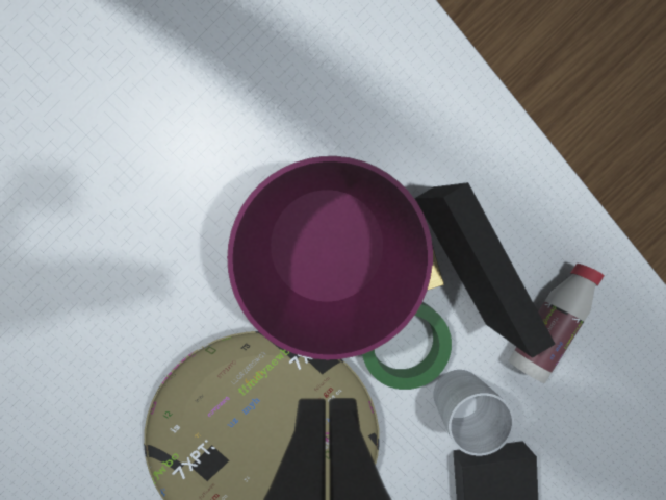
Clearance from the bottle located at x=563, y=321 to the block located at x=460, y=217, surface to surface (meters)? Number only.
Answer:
0.026
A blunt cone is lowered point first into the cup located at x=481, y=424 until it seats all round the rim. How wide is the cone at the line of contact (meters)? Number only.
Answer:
0.067
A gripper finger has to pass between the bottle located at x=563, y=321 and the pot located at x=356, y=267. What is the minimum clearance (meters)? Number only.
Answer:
0.173
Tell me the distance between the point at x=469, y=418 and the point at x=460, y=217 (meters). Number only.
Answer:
0.271
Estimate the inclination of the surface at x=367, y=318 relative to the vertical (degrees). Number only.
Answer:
10
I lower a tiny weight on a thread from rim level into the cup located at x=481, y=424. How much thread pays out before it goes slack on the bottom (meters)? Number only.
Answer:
0.061
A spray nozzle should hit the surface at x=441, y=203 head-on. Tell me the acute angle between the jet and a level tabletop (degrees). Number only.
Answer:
1
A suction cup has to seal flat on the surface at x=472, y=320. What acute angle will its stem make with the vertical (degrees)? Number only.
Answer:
0
